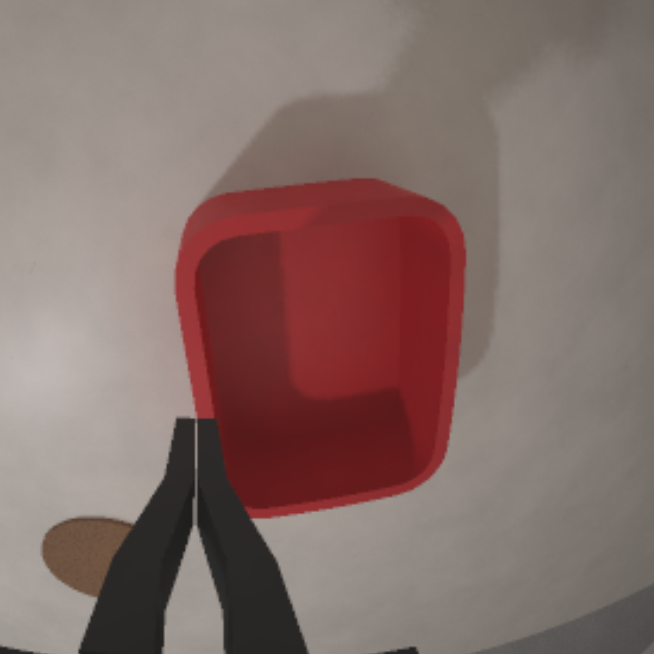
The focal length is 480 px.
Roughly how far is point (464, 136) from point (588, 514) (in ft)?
1.310

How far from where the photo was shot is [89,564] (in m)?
0.303

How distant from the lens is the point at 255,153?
0.718 ft

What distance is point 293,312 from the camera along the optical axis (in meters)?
0.254

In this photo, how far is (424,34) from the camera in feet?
0.701

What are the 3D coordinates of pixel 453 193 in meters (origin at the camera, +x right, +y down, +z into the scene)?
(0.071, -0.070, 0.252)

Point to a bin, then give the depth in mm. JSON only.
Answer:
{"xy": [324, 338], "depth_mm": 265}

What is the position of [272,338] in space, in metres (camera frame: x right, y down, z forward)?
(-0.029, 0.006, 0.257)

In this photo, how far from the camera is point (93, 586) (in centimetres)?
31.4

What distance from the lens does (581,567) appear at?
0.480 metres

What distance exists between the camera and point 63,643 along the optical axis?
353 millimetres

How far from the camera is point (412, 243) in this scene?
236 mm

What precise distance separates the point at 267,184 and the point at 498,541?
36.8cm

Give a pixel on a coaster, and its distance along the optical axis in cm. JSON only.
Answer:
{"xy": [84, 550], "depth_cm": 29.5}
